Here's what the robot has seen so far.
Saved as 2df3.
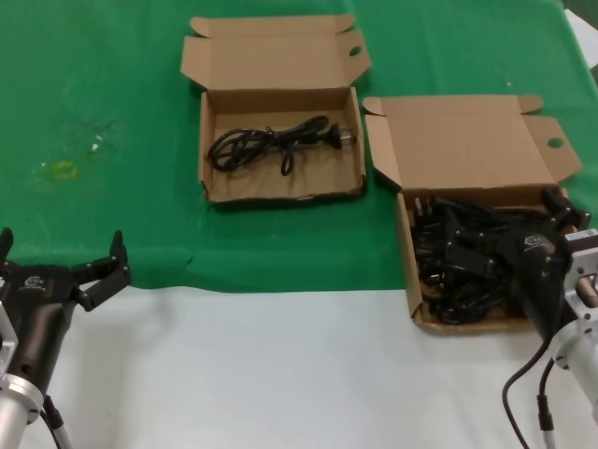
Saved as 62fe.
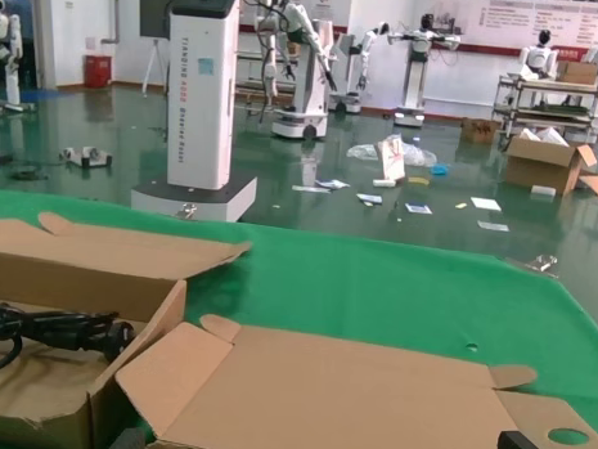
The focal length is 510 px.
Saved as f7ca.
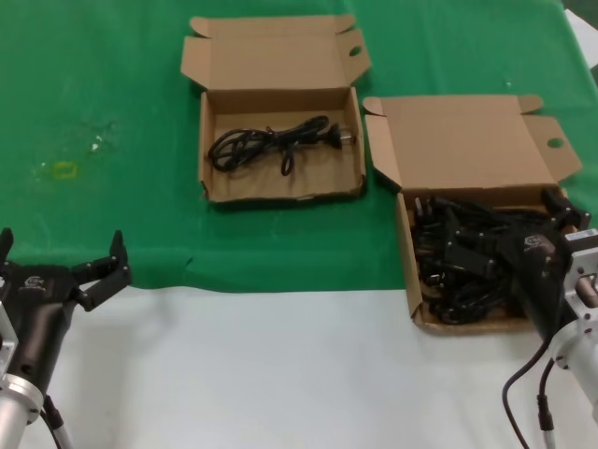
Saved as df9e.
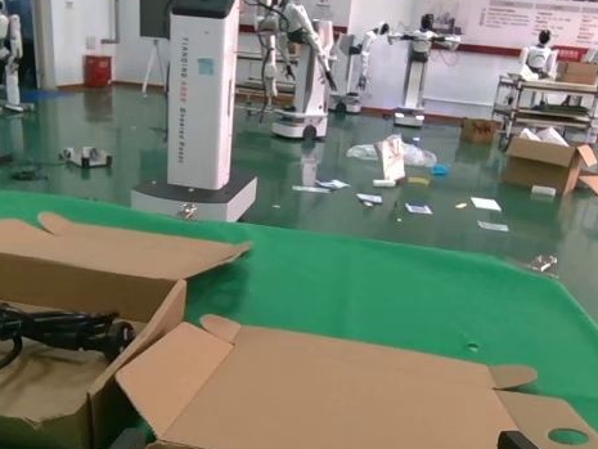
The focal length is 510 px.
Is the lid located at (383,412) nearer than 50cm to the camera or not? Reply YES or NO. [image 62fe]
YES
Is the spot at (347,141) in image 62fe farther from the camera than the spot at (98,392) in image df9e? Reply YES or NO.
YES
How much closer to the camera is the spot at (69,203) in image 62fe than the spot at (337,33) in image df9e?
589cm
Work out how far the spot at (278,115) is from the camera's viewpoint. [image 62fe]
569cm
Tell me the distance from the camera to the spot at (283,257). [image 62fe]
68cm
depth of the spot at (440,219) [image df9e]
346cm
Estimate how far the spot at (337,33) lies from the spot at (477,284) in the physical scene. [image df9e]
656cm
